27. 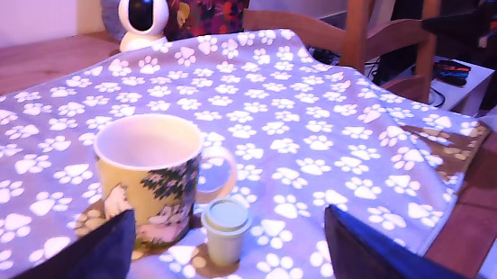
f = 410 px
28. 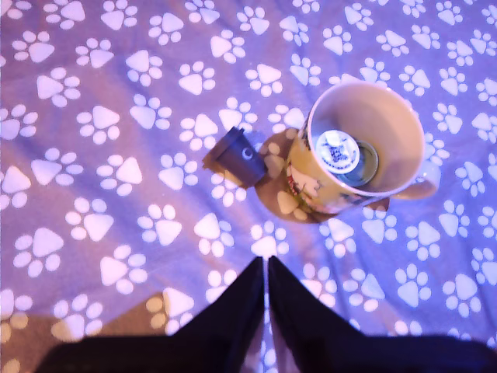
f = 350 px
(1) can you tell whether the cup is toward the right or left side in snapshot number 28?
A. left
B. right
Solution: B.
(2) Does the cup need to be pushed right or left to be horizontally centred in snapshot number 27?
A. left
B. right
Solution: B.
